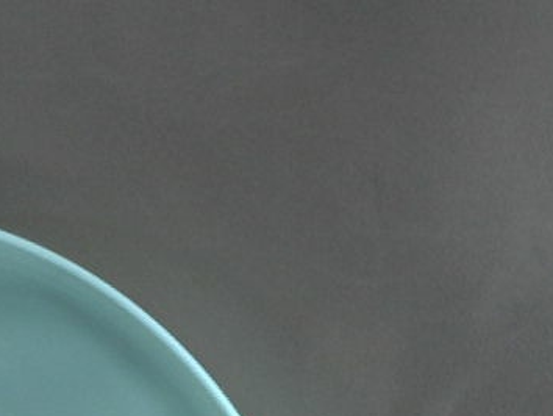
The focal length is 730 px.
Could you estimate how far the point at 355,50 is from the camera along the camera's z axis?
151 millimetres

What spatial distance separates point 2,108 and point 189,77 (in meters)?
0.04

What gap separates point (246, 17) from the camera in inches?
6.08

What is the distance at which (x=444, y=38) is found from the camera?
14.9 centimetres

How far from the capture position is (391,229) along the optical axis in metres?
0.15

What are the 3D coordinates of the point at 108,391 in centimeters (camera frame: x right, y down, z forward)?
(-3.5, 3.8, 14.9)

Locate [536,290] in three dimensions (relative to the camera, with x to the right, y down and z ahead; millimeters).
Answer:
(52, 16, 146)

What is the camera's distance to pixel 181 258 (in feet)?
0.51

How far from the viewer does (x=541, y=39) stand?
0.481 ft

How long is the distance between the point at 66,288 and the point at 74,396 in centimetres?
2.3

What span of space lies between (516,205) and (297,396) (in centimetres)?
5.9

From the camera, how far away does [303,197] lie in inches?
5.98

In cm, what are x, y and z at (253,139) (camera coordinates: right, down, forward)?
(-0.5, -1.4, 15.4)

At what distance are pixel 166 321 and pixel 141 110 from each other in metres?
0.05

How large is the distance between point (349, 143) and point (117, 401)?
0.07 meters

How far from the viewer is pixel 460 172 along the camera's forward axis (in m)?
0.15

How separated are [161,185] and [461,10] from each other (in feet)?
0.23

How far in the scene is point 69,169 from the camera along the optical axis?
0.16m
